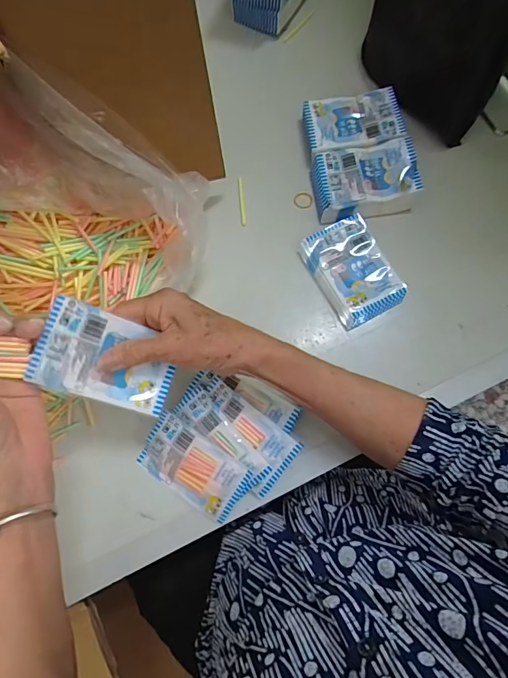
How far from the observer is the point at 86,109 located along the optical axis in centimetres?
32.3

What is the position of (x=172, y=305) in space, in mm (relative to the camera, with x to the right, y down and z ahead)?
(-63, -26, 317)

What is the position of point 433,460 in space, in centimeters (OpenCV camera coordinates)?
(14.1, 9.5, 32.1)

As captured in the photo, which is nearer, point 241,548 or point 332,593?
point 332,593

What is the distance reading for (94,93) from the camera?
31.5cm

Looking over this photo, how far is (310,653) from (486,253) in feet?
2.13

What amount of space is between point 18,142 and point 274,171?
0.27 meters

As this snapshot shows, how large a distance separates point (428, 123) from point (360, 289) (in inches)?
8.29

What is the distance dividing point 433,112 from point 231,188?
0.782 feet

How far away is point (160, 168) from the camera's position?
0.36 metres

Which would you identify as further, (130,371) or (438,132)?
(438,132)

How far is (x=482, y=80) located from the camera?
0.41 meters

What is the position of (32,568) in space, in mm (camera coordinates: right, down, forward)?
(-146, 152, 271)

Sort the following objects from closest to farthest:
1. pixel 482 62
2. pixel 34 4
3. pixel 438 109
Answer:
pixel 34 4 < pixel 482 62 < pixel 438 109

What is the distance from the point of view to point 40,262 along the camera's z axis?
16.15 inches

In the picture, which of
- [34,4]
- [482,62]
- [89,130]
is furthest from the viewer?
[482,62]

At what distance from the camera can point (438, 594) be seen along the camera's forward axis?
0.26 m

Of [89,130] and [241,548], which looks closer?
[89,130]

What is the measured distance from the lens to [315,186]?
1.525 ft

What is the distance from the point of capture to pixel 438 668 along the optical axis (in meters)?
0.22

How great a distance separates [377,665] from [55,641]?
0.21 metres

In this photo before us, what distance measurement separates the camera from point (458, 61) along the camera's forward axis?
1.340 ft

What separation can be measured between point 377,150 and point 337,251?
123 millimetres
